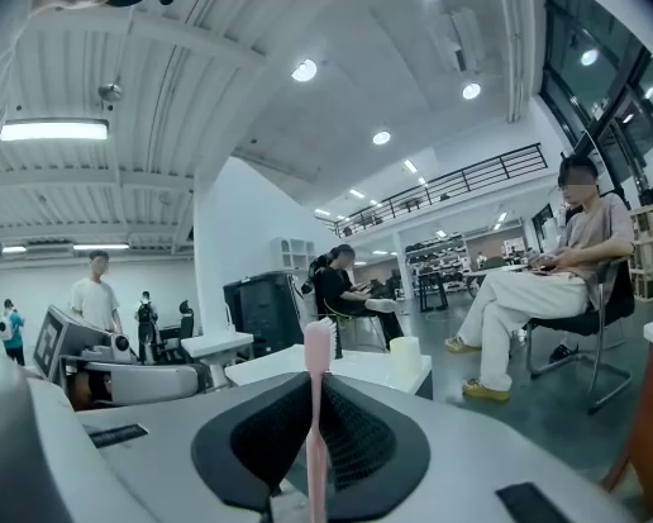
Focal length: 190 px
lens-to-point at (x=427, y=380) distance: 1.5 ft
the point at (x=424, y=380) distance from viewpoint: 1.4 ft
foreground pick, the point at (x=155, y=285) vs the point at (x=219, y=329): the point at (x=219, y=329)
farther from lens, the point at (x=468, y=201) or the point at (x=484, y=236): the point at (x=484, y=236)
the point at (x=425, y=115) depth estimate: 15.6 ft
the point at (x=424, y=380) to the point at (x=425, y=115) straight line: 23.0 ft
